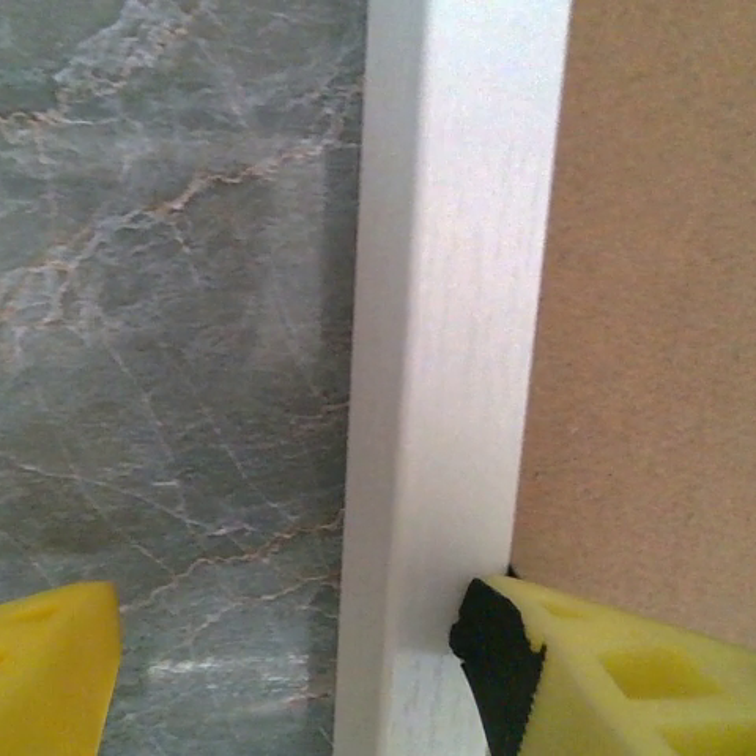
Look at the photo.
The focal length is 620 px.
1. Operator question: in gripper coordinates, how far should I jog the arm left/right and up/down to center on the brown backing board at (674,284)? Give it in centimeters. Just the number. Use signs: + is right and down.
(6.9, -3.9)
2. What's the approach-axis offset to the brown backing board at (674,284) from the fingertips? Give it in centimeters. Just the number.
4.1
